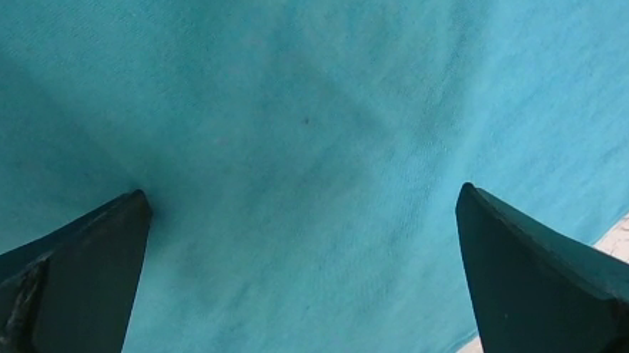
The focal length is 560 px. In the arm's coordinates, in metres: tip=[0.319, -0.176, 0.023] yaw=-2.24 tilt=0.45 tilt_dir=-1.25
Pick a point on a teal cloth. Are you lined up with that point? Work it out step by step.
Teal cloth: pixel (291, 13)
Where the gripper would land: (286, 176)
Gap right in the image ~ 0.001 m
Gap up in the image ~ 0.048 m
Image right, in the arm's axes = (cos(yaw), sin(yaw)) = (cos(-2.24), sin(-2.24)) = (-0.620, -0.784)
Image up, in the arm's axes = (-sin(yaw), cos(yaw)) = (0.784, -0.620)
Move = gap right * image right + gap up * image up = 0.001 * (-0.620, -0.784) + 0.048 * (0.784, -0.620) = (0.037, -0.031) m
New position = tip + move = (0.319, -0.176) + (0.037, -0.031) = (0.356, -0.207) m
Distance to move = sqrt(0.037**2 + (-0.031)**2) = 0.048 m
Lined up (within 0.02 m)? 0.048 >= 0.02, so no
